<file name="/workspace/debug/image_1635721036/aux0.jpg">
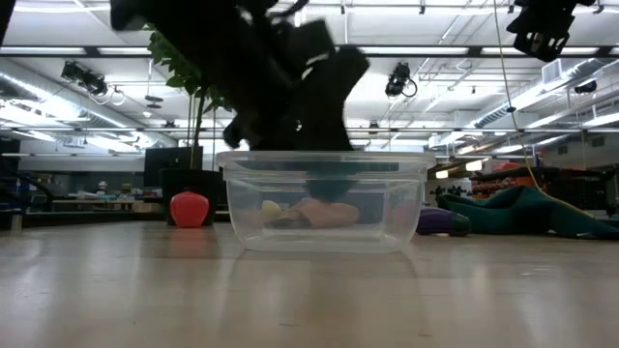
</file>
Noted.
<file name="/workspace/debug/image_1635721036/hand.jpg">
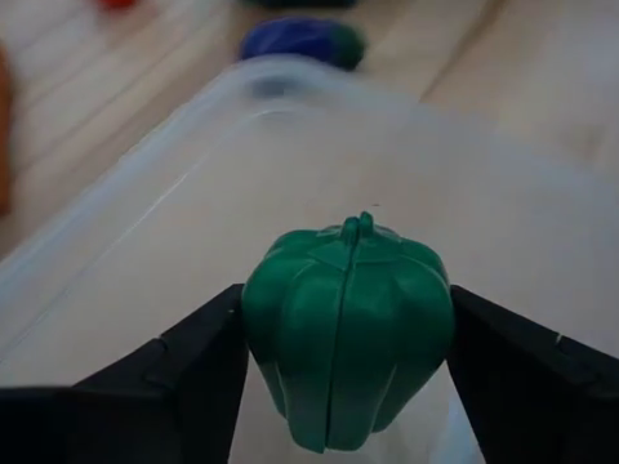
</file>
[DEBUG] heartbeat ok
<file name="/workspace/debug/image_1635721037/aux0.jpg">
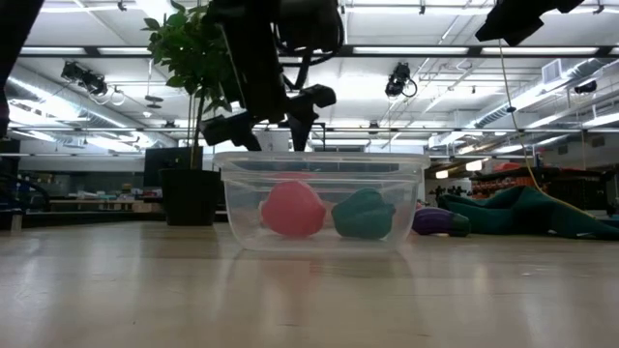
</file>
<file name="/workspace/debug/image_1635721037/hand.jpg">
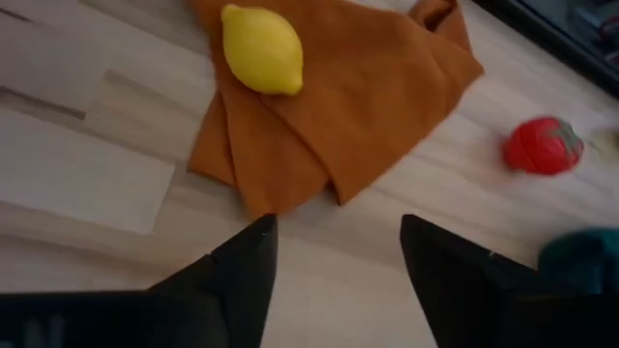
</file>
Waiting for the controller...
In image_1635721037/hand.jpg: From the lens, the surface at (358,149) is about 0.193 meters away.
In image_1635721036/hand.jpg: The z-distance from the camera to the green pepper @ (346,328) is 0.078 meters.
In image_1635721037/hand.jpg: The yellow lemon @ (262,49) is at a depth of 0.170 meters.
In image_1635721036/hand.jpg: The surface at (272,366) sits 0.087 meters from the camera.
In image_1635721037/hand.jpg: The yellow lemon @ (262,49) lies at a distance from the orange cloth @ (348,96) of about 0.061 meters.
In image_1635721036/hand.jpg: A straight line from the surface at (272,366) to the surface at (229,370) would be 0.009 meters long.
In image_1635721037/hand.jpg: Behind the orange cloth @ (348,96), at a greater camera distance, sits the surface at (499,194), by 0.085 meters.
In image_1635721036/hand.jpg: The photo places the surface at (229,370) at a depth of 0.083 meters.
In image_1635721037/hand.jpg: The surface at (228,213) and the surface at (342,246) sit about 0.080 meters from each other.
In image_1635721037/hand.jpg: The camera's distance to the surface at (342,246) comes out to 0.213 meters.
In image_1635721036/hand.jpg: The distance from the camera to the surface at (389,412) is 0.094 meters.
